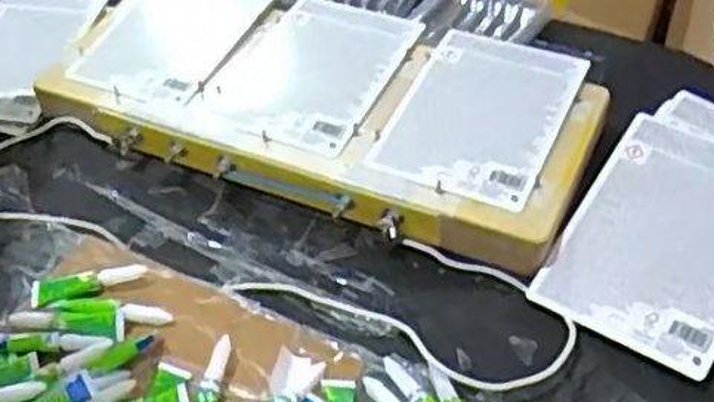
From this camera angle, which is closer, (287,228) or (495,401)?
(495,401)

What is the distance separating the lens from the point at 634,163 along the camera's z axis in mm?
604

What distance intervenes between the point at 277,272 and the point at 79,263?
0.461 ft

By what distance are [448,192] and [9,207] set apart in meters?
0.33

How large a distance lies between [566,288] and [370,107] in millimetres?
198

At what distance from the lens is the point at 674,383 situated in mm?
524

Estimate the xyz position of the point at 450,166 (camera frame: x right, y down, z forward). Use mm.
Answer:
(64, -24, 605)

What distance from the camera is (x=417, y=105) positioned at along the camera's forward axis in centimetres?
64.6

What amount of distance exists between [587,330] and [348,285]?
0.16 m

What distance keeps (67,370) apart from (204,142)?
199mm

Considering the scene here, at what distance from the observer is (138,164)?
0.67 metres

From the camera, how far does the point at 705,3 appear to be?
4.853 ft

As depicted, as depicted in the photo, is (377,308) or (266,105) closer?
(377,308)

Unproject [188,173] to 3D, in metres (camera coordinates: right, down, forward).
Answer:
(-0.130, -0.021, 0.665)

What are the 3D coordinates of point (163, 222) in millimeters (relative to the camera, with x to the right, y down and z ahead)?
(-141, 16, 630)

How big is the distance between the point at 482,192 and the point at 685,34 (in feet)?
3.33

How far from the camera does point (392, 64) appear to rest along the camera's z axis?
682 mm

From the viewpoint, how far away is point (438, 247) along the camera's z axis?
60.0cm

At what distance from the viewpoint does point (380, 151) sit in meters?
0.62

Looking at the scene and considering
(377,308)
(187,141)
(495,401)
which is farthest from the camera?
(187,141)

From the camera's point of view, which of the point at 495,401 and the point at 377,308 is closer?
the point at 495,401

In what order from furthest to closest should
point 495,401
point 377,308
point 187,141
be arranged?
point 187,141, point 377,308, point 495,401

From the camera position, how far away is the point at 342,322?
0.57 metres
